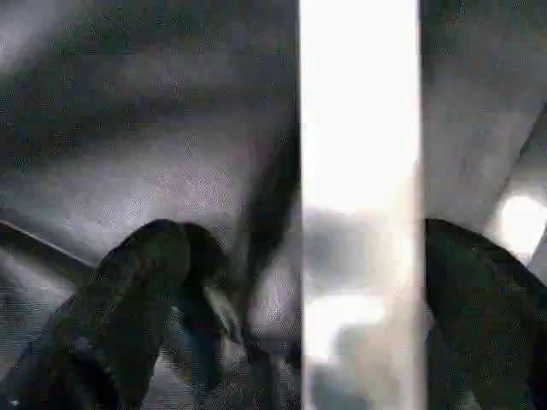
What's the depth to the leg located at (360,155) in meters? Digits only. 0.084
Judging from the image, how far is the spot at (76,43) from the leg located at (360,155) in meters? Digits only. 0.126
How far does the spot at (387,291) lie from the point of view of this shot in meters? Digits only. 0.081
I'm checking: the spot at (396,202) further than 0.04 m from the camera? yep
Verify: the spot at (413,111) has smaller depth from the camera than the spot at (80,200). yep
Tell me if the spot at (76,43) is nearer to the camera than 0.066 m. nope
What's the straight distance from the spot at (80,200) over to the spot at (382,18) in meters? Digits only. 0.122
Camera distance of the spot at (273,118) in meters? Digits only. 0.128
